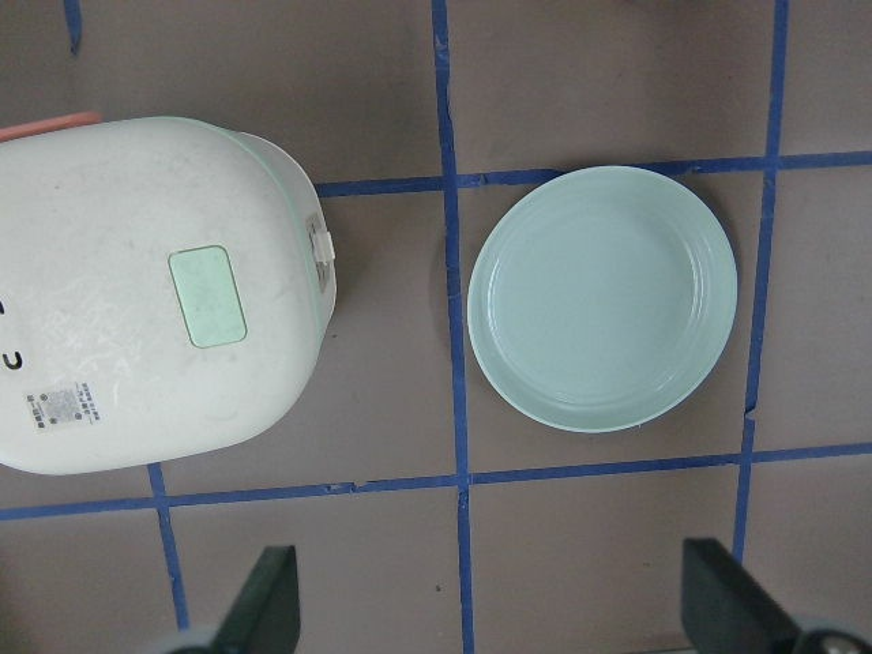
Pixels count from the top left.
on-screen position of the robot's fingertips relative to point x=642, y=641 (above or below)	above
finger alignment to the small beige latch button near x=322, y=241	left: 3 in and up: 3 in
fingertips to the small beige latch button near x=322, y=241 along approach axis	9 in
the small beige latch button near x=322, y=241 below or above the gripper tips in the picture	above
